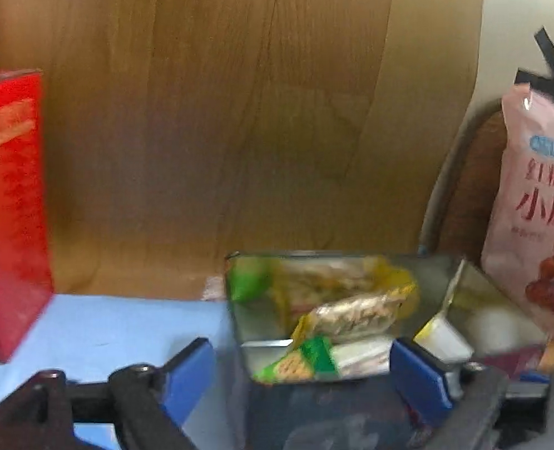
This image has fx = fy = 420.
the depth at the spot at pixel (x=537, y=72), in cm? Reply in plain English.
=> I'd say 34.7 cm.
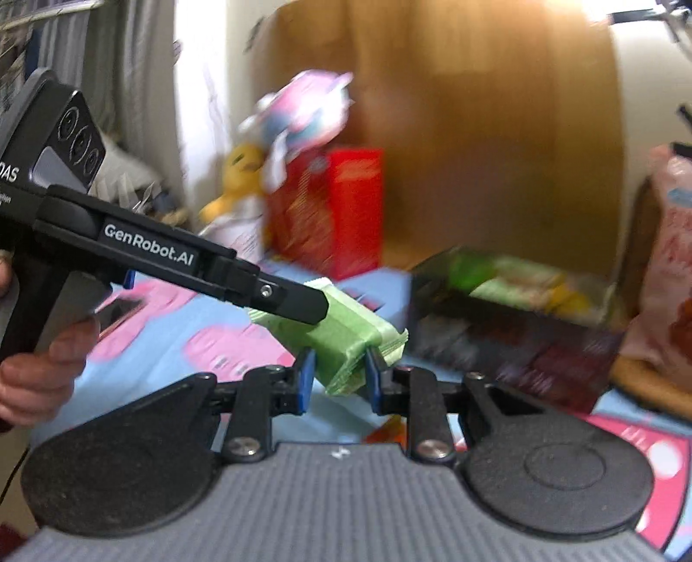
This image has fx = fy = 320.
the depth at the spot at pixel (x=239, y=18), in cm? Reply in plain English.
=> I'd say 62.7 cm.
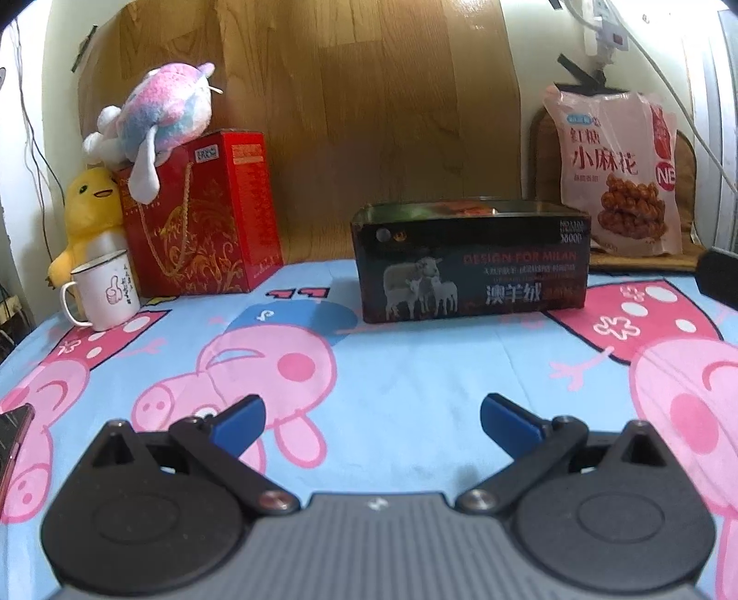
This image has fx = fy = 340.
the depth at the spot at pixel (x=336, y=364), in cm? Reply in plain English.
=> I'd say 23.8 cm.
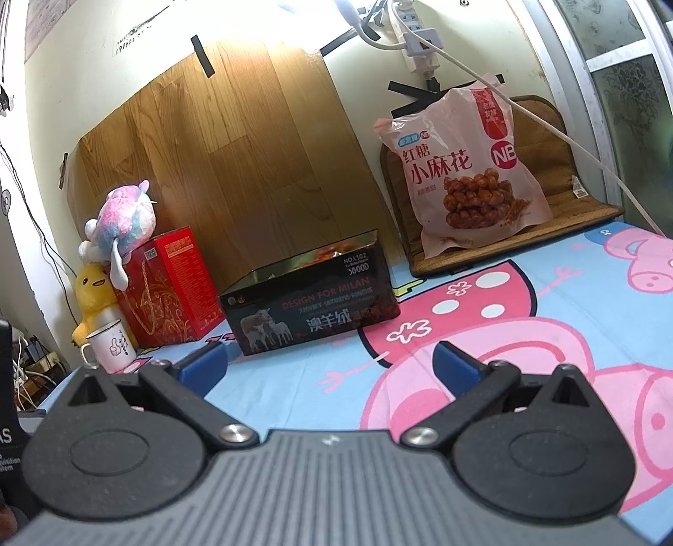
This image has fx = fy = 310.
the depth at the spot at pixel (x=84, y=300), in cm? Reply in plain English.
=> I'd say 52.0 cm.
